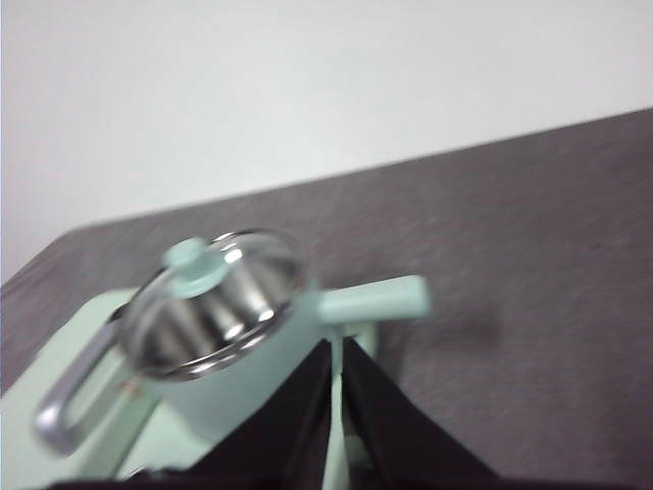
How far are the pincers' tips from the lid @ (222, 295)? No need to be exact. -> About 23 cm.
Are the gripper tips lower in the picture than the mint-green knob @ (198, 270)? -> Yes.
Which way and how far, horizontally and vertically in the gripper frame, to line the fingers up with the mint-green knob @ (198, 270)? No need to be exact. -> Left 10 cm and down 7 cm.
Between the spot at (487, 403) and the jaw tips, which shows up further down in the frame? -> The spot at (487, 403).
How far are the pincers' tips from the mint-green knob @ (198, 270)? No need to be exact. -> About 24 cm.
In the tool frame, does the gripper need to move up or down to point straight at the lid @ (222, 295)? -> Down.
